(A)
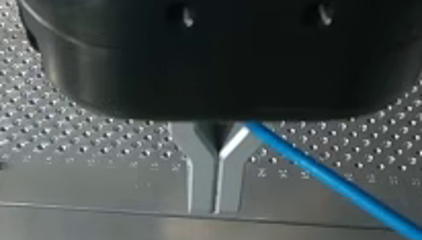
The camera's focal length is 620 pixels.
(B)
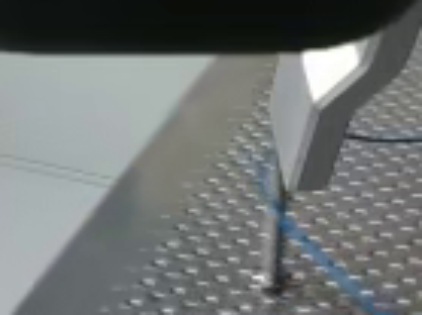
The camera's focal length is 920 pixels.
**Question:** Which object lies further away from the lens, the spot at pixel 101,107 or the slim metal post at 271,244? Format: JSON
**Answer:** {"answer": "spot at pixel 101,107"}

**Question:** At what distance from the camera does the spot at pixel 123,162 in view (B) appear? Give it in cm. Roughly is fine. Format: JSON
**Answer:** {"answer_cm": 179}

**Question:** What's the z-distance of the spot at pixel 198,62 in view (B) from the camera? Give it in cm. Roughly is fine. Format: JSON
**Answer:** {"answer_cm": 162}

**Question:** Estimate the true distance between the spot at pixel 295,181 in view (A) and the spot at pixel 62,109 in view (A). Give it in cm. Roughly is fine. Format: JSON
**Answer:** {"answer_cm": 24}

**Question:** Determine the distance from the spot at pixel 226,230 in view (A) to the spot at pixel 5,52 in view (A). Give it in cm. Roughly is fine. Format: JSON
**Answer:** {"answer_cm": 32}

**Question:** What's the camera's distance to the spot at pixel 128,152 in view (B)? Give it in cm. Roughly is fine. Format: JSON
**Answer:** {"answer_cm": 177}

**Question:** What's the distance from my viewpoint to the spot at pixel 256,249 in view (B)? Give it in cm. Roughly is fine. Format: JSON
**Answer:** {"answer_cm": 60}

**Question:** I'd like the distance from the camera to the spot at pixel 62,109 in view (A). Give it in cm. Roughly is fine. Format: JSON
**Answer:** {"answer_cm": 62}

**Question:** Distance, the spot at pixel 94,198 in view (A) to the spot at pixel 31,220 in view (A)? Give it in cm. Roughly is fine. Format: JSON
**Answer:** {"answer_cm": 6}

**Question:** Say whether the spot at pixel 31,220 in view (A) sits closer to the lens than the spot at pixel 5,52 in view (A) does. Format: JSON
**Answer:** {"answer": true}

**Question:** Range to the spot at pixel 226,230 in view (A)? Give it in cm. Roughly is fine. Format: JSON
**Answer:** {"answer_cm": 53}

